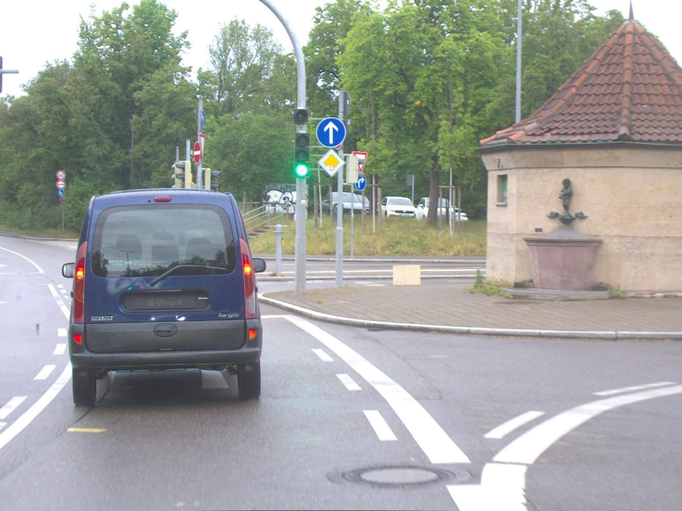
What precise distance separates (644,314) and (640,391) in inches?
329

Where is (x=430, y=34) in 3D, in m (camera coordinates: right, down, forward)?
(3.51, -8.59, 57.10)

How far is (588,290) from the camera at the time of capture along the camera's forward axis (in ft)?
79.8

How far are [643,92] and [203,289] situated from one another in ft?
50.7

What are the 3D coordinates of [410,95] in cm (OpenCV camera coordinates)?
(290, -662, 6080)

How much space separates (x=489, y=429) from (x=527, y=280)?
1499 cm

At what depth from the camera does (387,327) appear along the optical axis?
21.0 m

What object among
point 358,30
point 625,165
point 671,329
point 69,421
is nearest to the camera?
point 69,421

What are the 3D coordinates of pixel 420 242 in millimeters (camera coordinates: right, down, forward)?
(2907, -481, 53184)

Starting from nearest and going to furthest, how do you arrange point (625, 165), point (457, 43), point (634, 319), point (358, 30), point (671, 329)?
point (671, 329)
point (634, 319)
point (625, 165)
point (457, 43)
point (358, 30)

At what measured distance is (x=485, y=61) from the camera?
57773 millimetres

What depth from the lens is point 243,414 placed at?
11.9 m

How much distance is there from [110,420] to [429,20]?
46596 millimetres

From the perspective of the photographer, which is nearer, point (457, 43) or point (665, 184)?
point (665, 184)

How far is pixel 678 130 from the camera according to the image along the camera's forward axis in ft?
80.8

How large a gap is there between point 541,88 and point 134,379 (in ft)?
142

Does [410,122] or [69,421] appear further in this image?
[410,122]

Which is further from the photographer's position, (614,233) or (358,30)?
(358,30)

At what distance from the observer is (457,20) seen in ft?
190

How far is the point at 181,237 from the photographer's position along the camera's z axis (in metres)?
11.8

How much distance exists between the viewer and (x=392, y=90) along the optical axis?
190 ft

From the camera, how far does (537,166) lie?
82.8 ft

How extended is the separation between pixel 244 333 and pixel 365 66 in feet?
157
